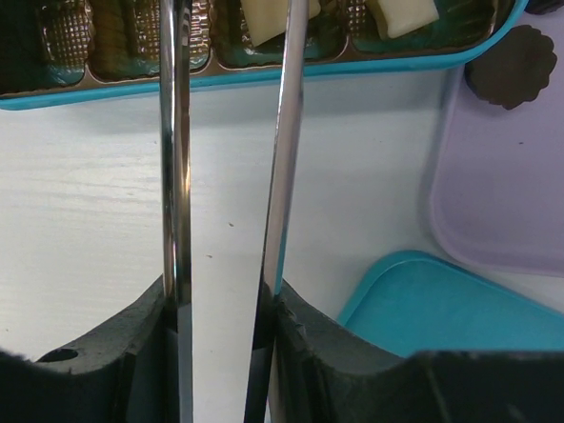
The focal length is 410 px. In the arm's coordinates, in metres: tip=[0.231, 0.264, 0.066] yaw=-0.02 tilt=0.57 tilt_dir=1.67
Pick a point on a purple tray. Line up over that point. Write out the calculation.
Purple tray: pixel (531, 204)
Going straight down, the gripper lands at: (230, 226)
Error right in the picture ≈ 0.138 m
Error up in the picture ≈ 0.017 m
Picture right, in the arm's axes = (cos(yaw), sin(yaw)) = (cos(-0.02), sin(-0.02)) = (1.000, -0.020)
Picture up, in the arm's axes = (-sin(yaw), cos(yaw)) = (0.020, 1.000)
Move = error right · picture right + error up · picture up = 0.138 · (1.000, -0.020) + 0.017 · (0.020, 1.000) = (0.138, 0.014) m
Goal = tip + move = (0.231, 0.264) + (0.138, 0.014) = (0.369, 0.278) m
Distance to move = √(0.138² + 0.014²) = 0.139 m
Lined up to begin with (within 0.02 m)? 0.139 ≥ 0.02, so no
